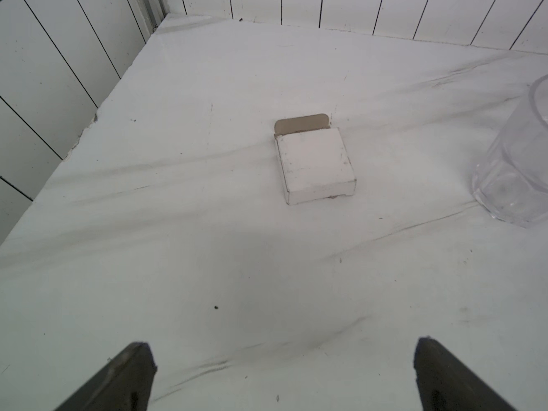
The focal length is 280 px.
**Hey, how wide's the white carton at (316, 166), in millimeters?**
59 millimeters

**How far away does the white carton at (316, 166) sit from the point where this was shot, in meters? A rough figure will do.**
0.24 meters

